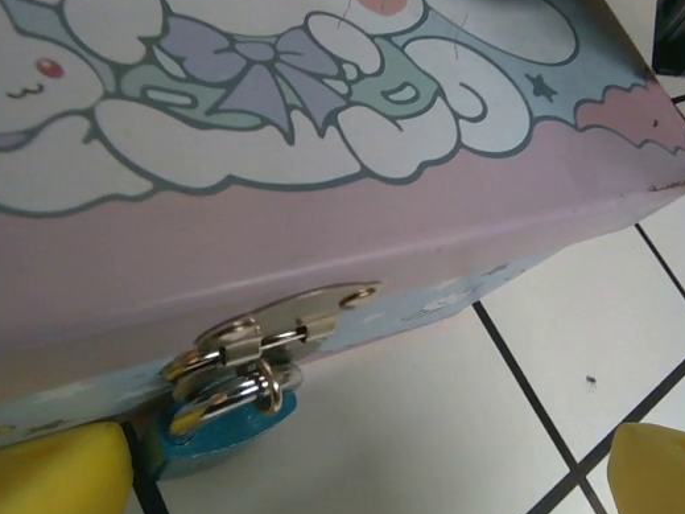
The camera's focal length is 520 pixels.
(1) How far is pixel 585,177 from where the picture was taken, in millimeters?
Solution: 74 mm
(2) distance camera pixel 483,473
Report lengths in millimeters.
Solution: 131 mm
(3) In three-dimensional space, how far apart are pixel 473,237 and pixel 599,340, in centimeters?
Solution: 13.0 cm
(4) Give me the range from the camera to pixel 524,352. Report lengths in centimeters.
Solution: 15.4 cm
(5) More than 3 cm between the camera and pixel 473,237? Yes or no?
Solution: Yes
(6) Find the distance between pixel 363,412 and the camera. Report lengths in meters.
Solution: 0.126 m
